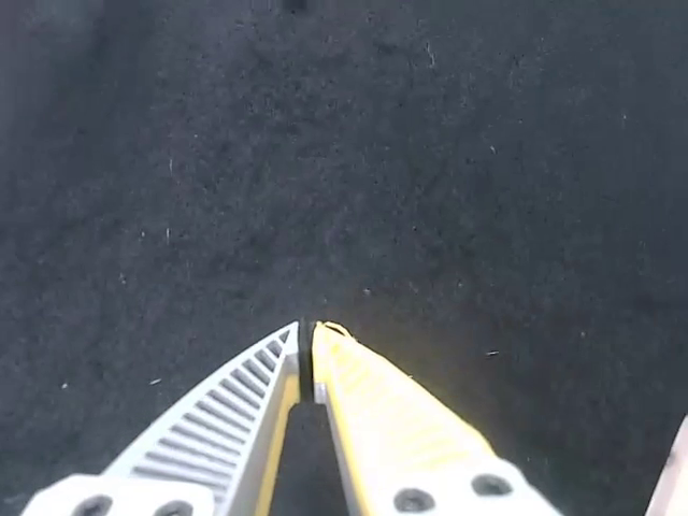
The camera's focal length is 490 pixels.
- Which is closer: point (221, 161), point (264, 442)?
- point (264, 442)
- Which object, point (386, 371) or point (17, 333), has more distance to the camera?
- point (17, 333)
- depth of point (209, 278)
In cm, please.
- about 16.8 cm
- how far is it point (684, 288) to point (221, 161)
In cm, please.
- about 19.2 cm
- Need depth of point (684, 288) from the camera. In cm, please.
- about 20.0 cm
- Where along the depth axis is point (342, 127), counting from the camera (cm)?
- about 19.7 cm
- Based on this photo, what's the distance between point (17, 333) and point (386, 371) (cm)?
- about 12.0 cm
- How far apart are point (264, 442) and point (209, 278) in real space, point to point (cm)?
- about 8.5 cm
